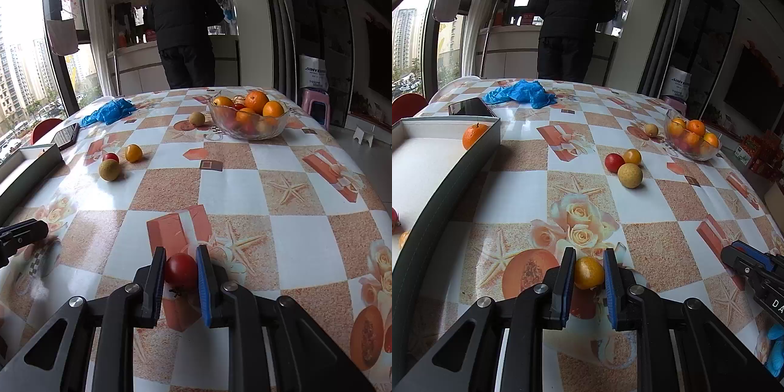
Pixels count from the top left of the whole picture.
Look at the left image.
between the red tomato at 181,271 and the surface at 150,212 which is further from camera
The surface at 150,212.
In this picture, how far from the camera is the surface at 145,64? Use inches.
49.8 in.
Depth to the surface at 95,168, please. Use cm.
22.7 cm.
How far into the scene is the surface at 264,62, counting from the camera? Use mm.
1106 mm.
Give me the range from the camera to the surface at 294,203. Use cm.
15.8 cm.
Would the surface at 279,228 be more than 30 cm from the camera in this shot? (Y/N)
N.
